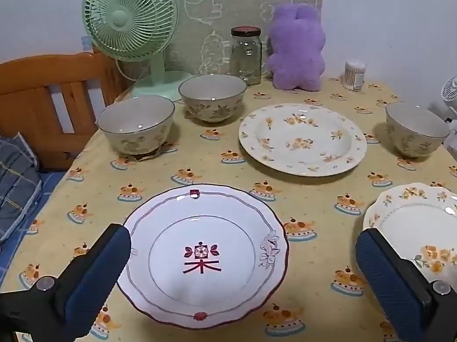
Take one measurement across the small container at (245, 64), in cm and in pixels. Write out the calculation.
Actual span ≈ 7.2 cm
Opposite edges: (231, 55), (261, 56)
Apparent span = √((261 - 231)² + (56 - 55)²) = 30 px
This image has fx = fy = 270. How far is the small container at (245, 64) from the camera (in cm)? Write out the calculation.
Distance from the camera = focal length · actual span / apparent span = 270 · 7.2 / 30 = 64.8 cm
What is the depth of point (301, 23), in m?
0.596
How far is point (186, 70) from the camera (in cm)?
73.6
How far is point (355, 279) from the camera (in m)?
0.248
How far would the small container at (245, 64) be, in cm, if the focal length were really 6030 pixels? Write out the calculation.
Distance from the camera = focal length · actual span / apparent span = 6030 · 7.2 / 30 = 1447.2 cm
